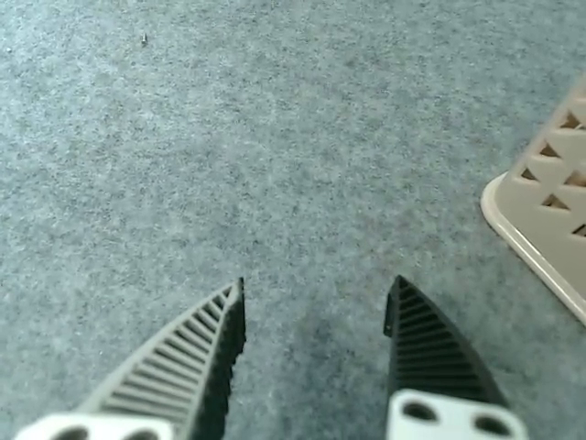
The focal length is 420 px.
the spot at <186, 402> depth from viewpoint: 3.3 inches
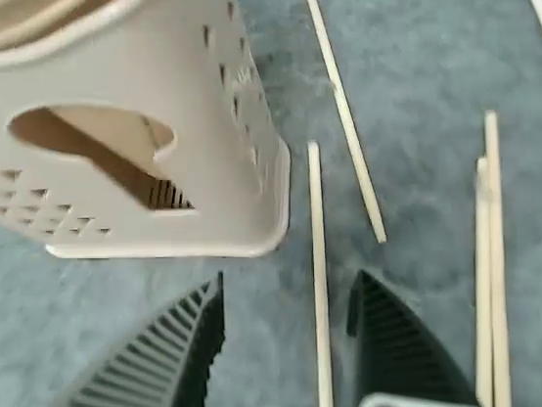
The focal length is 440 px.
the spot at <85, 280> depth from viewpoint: 8.1 inches
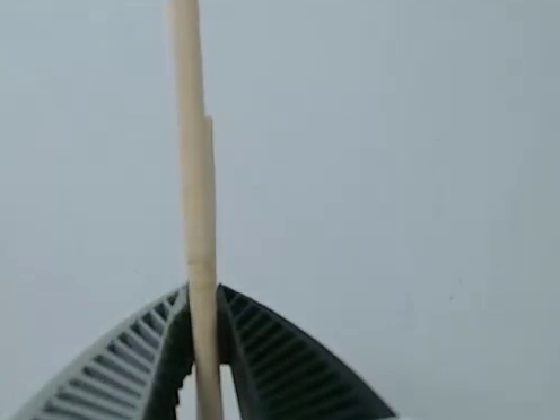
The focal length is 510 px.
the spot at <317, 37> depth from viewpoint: 9.9 inches
